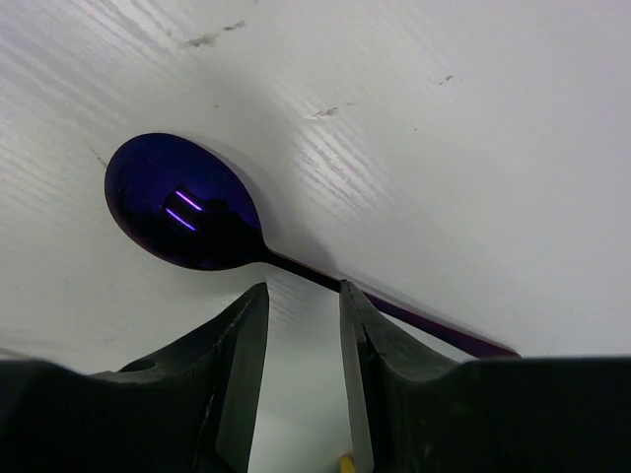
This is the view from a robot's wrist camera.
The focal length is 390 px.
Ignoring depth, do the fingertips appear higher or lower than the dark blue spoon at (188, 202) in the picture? lower
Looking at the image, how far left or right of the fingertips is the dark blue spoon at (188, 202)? left 36 mm
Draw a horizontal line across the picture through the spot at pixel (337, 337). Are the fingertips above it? yes
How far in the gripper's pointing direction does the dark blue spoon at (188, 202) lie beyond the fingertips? 8 mm
